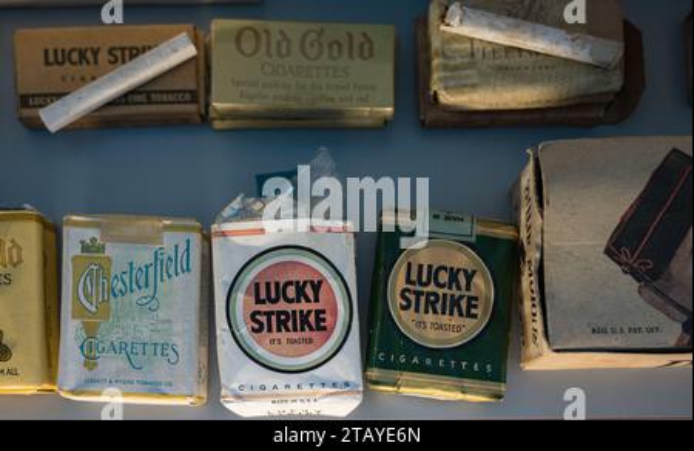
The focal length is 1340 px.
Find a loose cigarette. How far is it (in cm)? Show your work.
Pixel: (117, 82)
Edge pixels: (43, 122), (192, 42)
Size in pixels = √((192 − 43)² + (122 − 42)²) = 169 px
Actual size ≈ 6.7 cm
Depth = focal length × actual size / size in pixels = 1340 × 6.7 / 169 = 53.1 cm
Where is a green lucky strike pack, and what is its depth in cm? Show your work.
Pixel: (443, 309)
Edge pixels: (427, 396), (460, 215)
Size in pixels = √((460 − 427)² + (396 − 215)²) = 184 px
Actual size ≈ 7.0 cm
Depth = focal length × actual size / size in pixels = 1340 × 7.0 / 184 = 51.0 cm
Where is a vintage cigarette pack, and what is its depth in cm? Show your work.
Pixel: (287, 318)
Edge pixels: (273, 221), (299, 414)
Size in pixels = √((299 − 273)² + (414 − 221)²) = 195 px
Actual size ≈ 7.4 cm
Depth = focal length × actual size / size in pixels = 1340 × 7.4 / 195 = 50.9 cm
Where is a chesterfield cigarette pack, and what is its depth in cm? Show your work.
Pixel: (133, 311)
Edge pixels: (127, 217), (141, 402)
Size in pixels = √((141 − 127)² + (402 − 217)²) = 186 px
Actual size ≈ 7.1 cm
Depth = focal length × actual size / size in pixels = 1340 × 7.1 / 186 = 51.2 cm
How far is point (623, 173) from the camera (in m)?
0.491
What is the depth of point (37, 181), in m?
0.557
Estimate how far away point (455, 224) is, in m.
0.521
